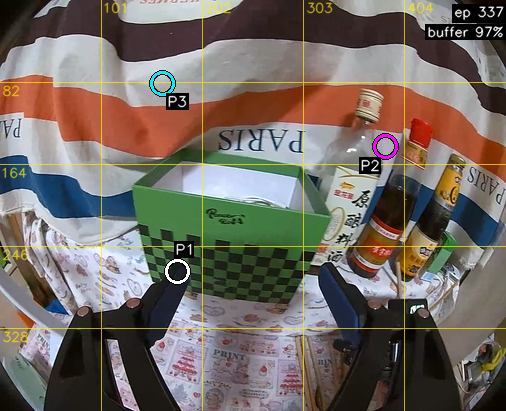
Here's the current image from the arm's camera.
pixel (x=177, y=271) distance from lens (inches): 4
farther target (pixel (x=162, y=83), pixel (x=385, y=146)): pixel (x=385, y=146)
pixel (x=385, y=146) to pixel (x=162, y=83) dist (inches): 11
